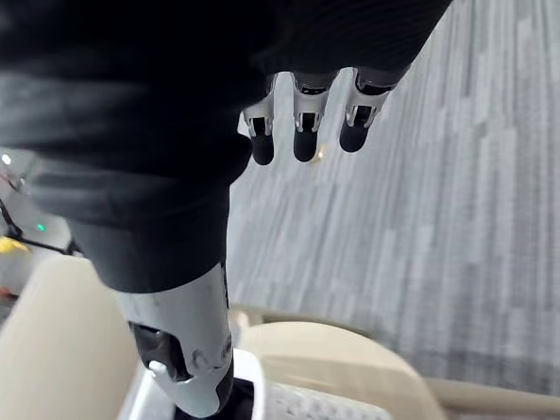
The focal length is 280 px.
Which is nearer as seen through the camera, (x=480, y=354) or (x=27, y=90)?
(x=27, y=90)

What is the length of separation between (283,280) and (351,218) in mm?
417

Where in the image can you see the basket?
(300, 410)

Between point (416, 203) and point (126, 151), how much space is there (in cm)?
86.4

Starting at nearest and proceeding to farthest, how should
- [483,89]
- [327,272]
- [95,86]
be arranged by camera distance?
[95,86] < [483,89] < [327,272]

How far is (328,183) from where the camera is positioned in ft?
4.005

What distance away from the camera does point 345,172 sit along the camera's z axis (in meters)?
1.149

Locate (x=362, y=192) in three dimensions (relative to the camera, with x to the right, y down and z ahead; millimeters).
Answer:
(286, -63, 1016)

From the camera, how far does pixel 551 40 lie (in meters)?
0.697

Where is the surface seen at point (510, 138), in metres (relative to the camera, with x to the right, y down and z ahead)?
(0.530, -0.165, 0.679)

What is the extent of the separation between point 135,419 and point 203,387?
308 millimetres

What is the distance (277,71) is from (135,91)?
3.3 cm

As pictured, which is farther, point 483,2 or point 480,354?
point 483,2

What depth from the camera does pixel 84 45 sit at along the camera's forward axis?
0.037 metres

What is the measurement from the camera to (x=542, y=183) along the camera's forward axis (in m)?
0.584

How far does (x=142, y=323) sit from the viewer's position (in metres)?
0.060

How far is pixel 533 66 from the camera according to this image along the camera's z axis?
27.89 inches

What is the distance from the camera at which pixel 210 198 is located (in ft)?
0.187
